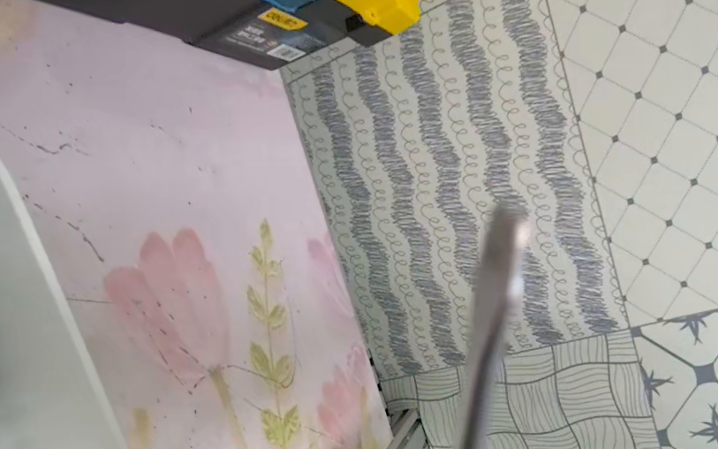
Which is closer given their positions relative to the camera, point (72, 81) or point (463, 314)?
point (72, 81)

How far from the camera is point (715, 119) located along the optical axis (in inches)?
22.08

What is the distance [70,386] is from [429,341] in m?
0.502

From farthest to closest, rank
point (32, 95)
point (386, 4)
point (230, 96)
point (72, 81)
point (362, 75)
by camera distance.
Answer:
point (362, 75) > point (230, 96) > point (386, 4) > point (72, 81) > point (32, 95)

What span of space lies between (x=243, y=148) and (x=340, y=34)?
0.431 feet

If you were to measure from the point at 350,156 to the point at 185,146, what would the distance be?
0.276 metres

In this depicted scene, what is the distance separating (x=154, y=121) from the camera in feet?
1.477

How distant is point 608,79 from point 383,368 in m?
0.392

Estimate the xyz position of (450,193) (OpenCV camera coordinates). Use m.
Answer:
(0.103, -0.029, 0.674)

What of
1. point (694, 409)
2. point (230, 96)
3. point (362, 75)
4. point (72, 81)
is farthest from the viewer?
point (362, 75)

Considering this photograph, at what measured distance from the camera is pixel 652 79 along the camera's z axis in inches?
22.87

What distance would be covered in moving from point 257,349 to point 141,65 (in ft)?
0.706

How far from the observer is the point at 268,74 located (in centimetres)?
62.6

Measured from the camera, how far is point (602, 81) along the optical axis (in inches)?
23.56

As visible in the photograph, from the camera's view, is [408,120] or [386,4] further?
[408,120]

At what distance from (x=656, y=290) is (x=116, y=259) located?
0.508 m

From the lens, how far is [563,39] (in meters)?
0.610

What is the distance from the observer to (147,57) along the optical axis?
46.5 centimetres

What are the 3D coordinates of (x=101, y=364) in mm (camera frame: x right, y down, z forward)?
(-150, 77, 340)

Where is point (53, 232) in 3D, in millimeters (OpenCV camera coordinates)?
(-173, 6, 342)

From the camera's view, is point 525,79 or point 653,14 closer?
point 653,14

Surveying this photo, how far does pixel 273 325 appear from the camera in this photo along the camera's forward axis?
505mm

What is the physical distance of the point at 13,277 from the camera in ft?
0.840
